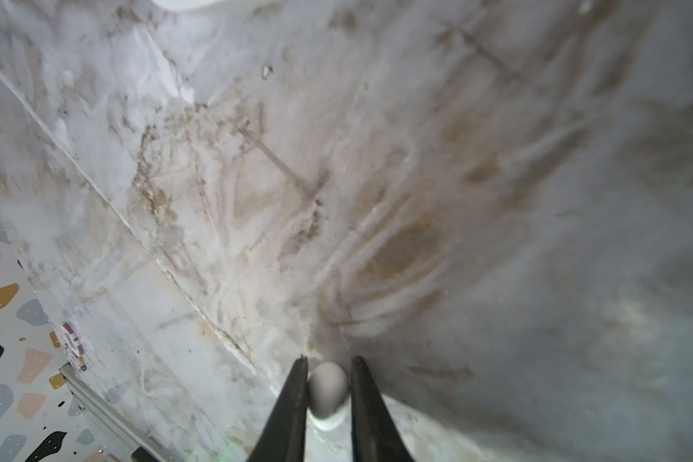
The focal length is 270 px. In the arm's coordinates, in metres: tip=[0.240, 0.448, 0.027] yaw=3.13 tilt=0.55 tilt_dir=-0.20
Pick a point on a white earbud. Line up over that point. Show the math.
White earbud: pixel (328, 391)
Where the gripper would land: (330, 373)
Gap right in the image ~ 0.001 m
Gap up in the image ~ -0.003 m
Image right, in the arm's axes = (cos(yaw), sin(yaw)) = (cos(3.13), sin(3.13)) = (-1.000, 0.012)
Image up, in the arm's axes = (-sin(yaw), cos(yaw)) = (-0.012, -1.000)
Move = gap right * image right + gap up * image up = 0.001 * (-1.000, 0.012) + (-0.003) * (-0.012, -1.000) = (-0.001, 0.003) m
New position = tip + move = (0.240, 0.448) + (-0.001, 0.003) = (0.239, 0.451) m
Length of the move = sqrt((-0.001)**2 + 0.003**2) = 0.003 m
Already lined up (within 0.02 m)? 0.003 < 0.02, so yes
